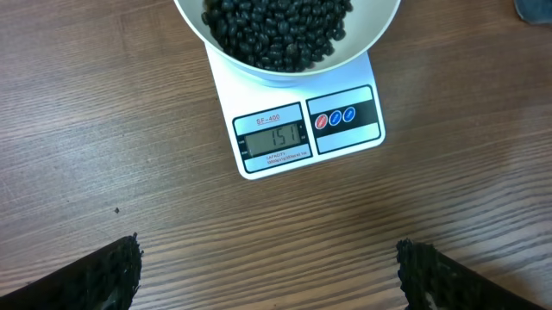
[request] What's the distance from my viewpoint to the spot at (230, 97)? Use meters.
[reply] approximately 0.264 meters
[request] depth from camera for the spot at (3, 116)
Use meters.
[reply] approximately 0.267 meters
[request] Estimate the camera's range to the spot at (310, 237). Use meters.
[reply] approximately 0.291 meters
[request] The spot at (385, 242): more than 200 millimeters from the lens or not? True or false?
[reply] true
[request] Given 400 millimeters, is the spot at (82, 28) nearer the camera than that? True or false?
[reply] true
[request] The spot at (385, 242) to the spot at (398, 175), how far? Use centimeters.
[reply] approximately 7.3 centimeters
